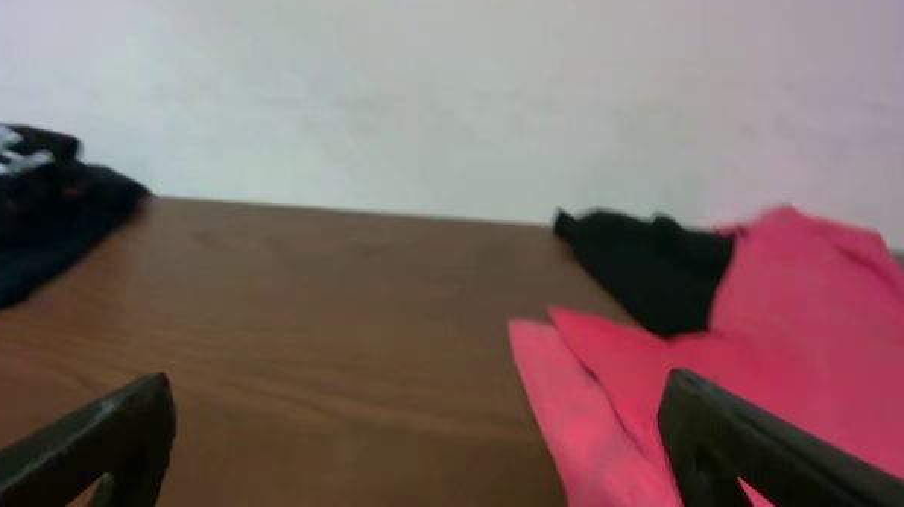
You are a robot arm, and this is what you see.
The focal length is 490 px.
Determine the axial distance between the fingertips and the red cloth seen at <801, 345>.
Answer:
about 23.4 centimeters
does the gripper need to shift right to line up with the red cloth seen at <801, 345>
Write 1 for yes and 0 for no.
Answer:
1
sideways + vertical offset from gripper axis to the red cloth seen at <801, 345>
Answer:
29.5 centimeters right and 16.3 centimeters down
